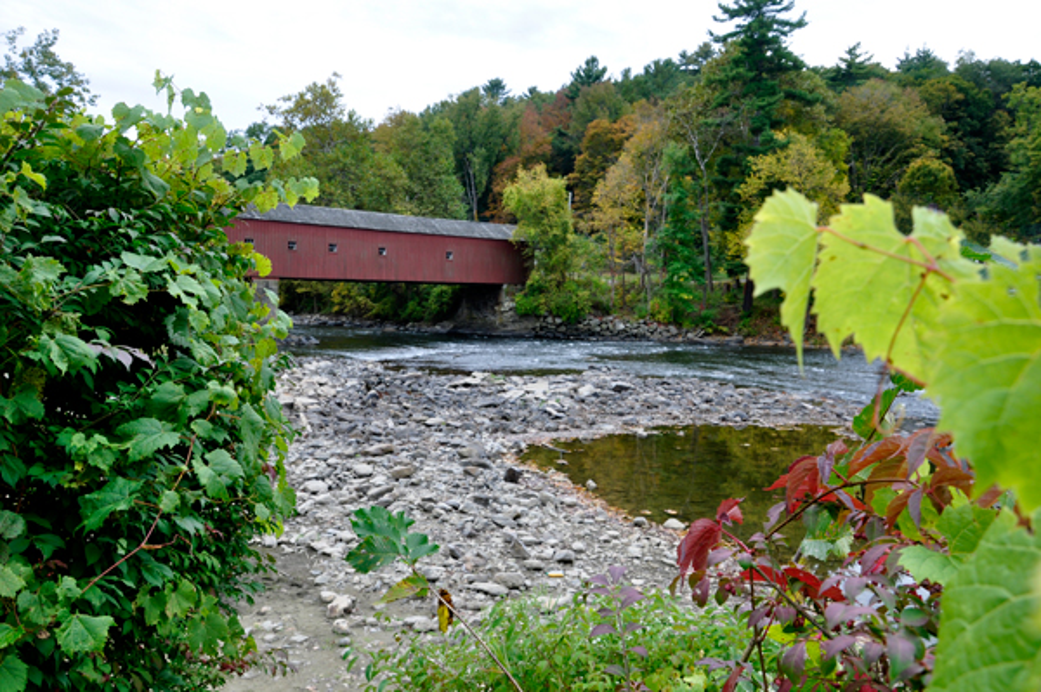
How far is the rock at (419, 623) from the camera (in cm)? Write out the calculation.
Opposite edges: (404, 623), (437, 625)
True span ≈ 16.6 cm
Span in pixels = √((437 − 404)² + (625 − 623)²) = 33 px
Focal length ≈ 630 px
Distance from the camera = focal length × true span ÷ span in pixels = 630 × 16.6 ÷ 33 = 316.9 cm
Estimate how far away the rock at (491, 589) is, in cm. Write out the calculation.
Opposite edges: (471, 583), (508, 594)
True span ≈ 22.3 cm
Span in pixels = √((508 − 471)² + (594 − 583)²) = 39 px
Distance from the camera = focal length × true span ÷ span in pixels = 630 × 22.3 ÷ 39 = 360.2 cm
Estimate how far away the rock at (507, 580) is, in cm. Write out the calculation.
Opposite edges: (493, 579), (524, 579)
True span ≈ 19.4 cm
Span in pixels = 524 − 493 = 31 px
Distance from the camera = focal length × true span ÷ span in pixels = 630 × 19.4 ÷ 31 = 394.3 cm
